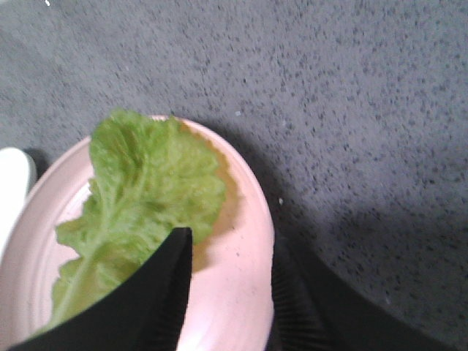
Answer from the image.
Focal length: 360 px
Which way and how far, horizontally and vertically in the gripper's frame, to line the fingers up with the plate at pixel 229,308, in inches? The gripper should go 0.1in to the left and 2.9in down.
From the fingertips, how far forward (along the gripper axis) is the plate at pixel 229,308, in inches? That'd be 2.2in.
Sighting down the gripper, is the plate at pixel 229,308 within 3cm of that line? no
